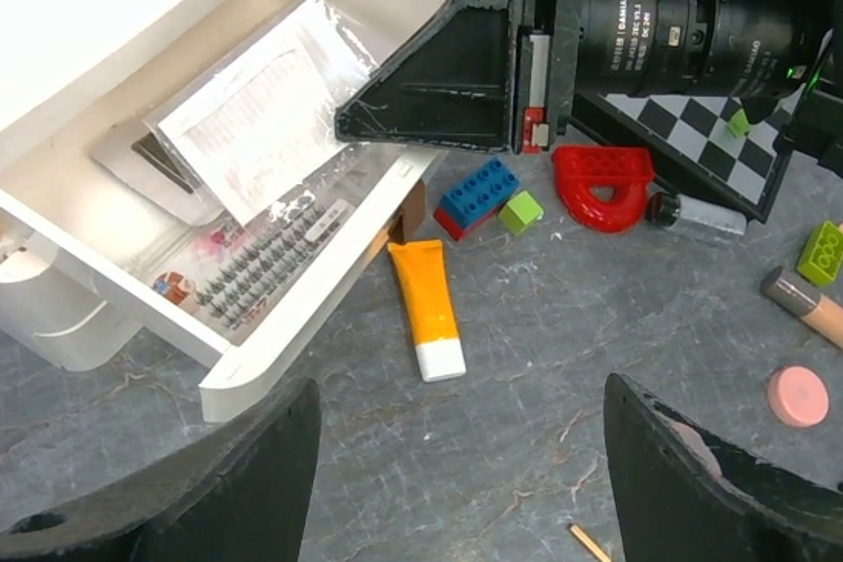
Query: If you swept your gaze across the photo from one side edge to the other, which edge, left or right, should you start from to reach the drawer at (97, 231) as late as possible?
Result: right
Query: To get the drawer at (97, 231) more centred, should the arm rotate the camera a bit left?
Result: yes
